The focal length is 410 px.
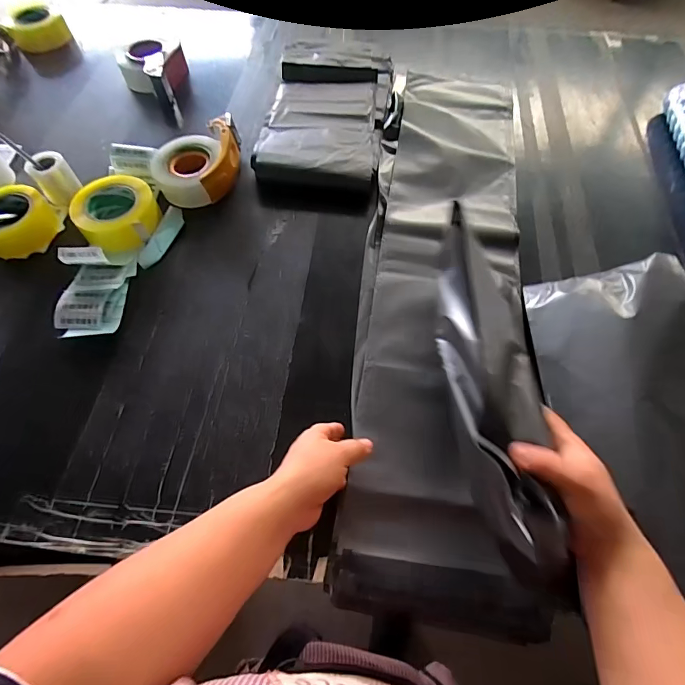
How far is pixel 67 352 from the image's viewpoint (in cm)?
56.1

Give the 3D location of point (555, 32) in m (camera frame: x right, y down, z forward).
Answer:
(0.529, -0.771, 1.020)

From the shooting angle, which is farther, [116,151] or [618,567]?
[116,151]

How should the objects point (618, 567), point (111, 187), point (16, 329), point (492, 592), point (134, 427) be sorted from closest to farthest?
point (618, 567) → point (492, 592) → point (134, 427) → point (16, 329) → point (111, 187)

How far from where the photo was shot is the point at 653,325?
49.7cm

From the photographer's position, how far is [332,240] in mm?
667

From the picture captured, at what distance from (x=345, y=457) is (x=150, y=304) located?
0.398 m

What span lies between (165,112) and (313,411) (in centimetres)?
73.6

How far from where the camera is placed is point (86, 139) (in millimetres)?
820

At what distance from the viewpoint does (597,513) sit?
1.106 ft

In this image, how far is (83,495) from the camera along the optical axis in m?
0.481

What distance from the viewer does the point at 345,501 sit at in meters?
0.472

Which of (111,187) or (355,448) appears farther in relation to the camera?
(111,187)

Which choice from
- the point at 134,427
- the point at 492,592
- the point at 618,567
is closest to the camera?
the point at 618,567

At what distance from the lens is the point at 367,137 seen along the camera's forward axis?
764 millimetres

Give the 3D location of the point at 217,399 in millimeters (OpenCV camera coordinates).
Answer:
(-164, 74, 538)

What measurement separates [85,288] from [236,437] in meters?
0.328

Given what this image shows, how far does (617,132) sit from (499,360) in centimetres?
73.6

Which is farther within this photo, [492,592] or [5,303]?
[5,303]

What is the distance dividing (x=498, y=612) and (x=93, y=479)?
1.564ft

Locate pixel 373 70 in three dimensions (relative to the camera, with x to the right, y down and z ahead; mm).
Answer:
(67, -576, 870)

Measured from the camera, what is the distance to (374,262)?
64.8cm

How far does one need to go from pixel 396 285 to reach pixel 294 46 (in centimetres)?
70.2
